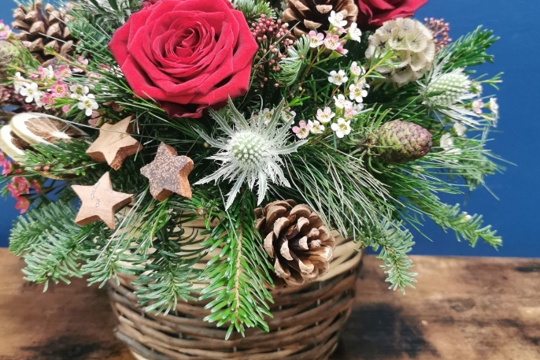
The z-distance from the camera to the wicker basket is 0.458 meters.
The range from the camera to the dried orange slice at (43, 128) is 0.429 meters.
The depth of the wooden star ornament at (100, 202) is 0.378 meters.
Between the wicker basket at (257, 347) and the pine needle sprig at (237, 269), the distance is 0.107 meters.
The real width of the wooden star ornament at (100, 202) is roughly 0.029 meters.
